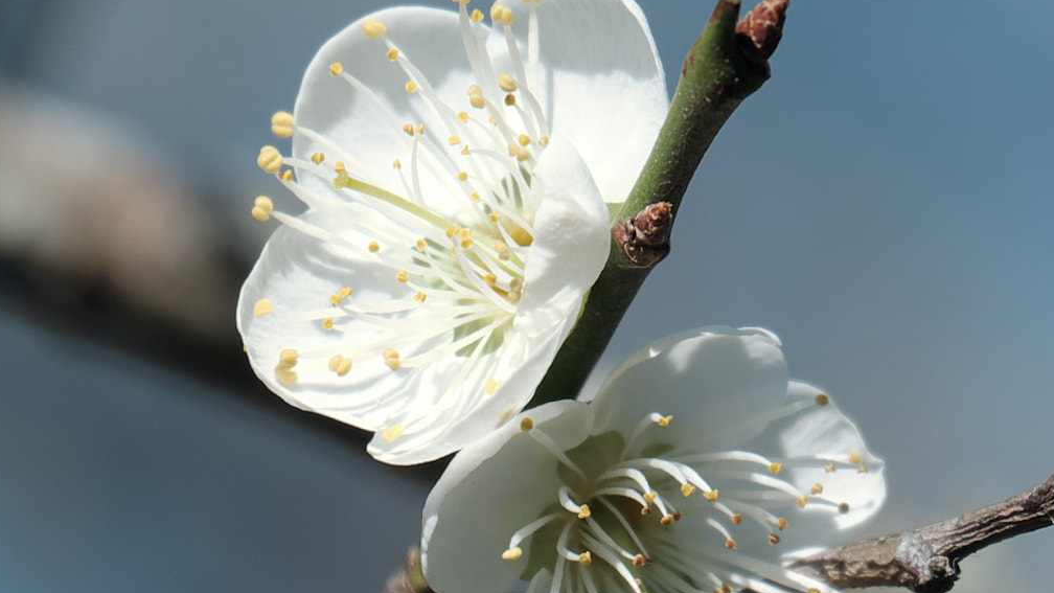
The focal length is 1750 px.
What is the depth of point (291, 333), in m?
0.097
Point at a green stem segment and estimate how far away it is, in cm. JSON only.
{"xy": [669, 169], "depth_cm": 7.7}
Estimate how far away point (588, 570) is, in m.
0.095
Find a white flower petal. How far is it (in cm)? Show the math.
Location: (532, 325)
Opposite edges: (434, 458), (596, 192)
Size in pixels = √((596 - 434)² + (458 - 192)²) = 311 px
Actual size ≈ 1.4 cm
Distance from the camera = focal length · actual size / size in pixels = 1750 · 1.4 / 311 = 7.9 cm
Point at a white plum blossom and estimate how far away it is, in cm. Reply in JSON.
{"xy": [652, 563], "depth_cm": 9.7}
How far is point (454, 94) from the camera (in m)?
0.101
